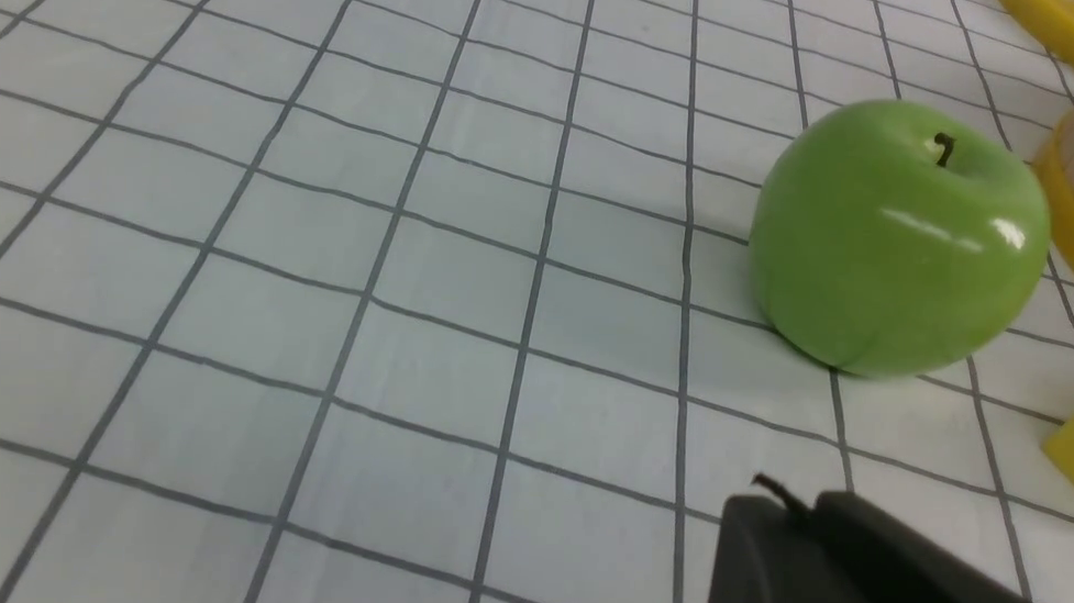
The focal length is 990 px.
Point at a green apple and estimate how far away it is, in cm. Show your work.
Position in the image: (901, 221)
Endpoints: (831, 364), (958, 123)
Span in the image = √((958 − 831)² + (364 − 123)²) = 272 px
Actual span ≈ 7.7 cm
Depth = focal length × actual span / span in the image = 990 × 7.7 / 272 = 28.0 cm
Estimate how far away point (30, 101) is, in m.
0.315
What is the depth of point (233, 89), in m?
0.342
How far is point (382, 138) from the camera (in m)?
0.341
